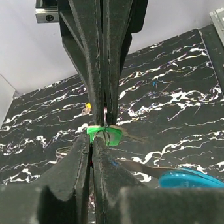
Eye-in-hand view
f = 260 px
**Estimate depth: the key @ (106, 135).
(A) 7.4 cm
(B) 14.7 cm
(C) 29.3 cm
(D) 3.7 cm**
(B)

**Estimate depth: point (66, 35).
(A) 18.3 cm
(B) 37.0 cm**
(A)

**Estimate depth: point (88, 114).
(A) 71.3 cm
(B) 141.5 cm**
(A)

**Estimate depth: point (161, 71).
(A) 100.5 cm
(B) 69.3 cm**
(B)

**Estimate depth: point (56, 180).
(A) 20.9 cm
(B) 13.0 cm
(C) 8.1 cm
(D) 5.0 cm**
(C)

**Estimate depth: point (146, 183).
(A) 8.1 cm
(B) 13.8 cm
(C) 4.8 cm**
(A)

